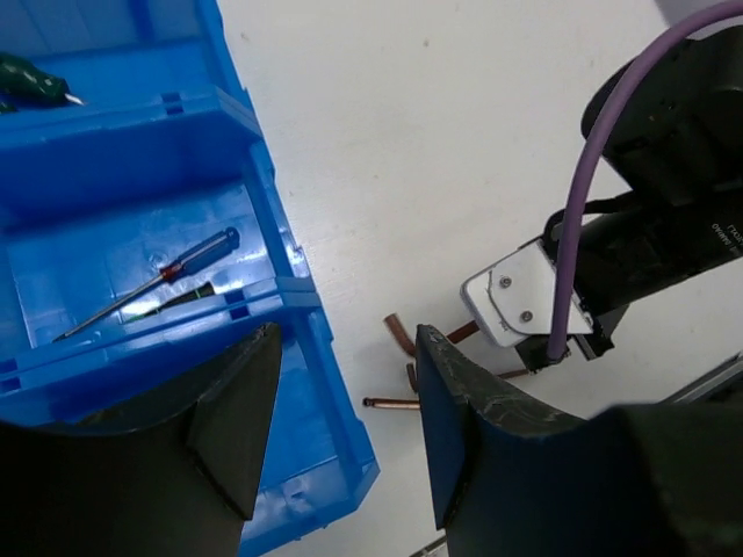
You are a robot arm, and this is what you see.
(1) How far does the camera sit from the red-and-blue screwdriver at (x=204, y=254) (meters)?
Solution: Approximately 0.399 meters.
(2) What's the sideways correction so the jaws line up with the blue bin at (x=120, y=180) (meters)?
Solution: Left 0.195 meters.
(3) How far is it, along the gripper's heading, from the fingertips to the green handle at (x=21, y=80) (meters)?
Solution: Approximately 0.284 meters.
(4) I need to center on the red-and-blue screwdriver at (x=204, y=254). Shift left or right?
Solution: Left.
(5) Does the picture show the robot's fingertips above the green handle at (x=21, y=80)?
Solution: No.
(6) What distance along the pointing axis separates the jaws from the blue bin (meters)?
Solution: Approximately 0.216 meters.
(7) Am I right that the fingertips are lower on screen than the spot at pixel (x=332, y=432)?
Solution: No.
